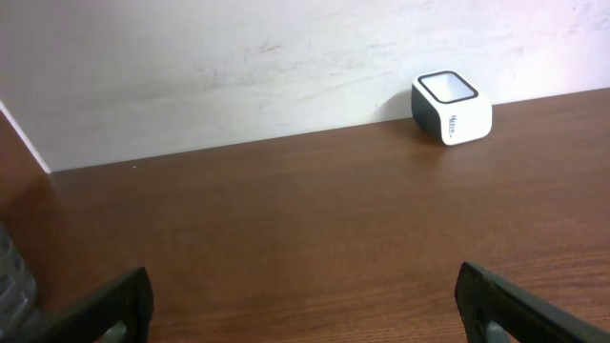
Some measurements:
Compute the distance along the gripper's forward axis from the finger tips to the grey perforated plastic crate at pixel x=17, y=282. The fingertips would draw level with the grey perforated plastic crate at pixel x=17, y=282 after a forward move of 16.6 centimetres.
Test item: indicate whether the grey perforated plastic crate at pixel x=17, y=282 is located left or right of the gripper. The side of the gripper that the grey perforated plastic crate at pixel x=17, y=282 is on is the left.
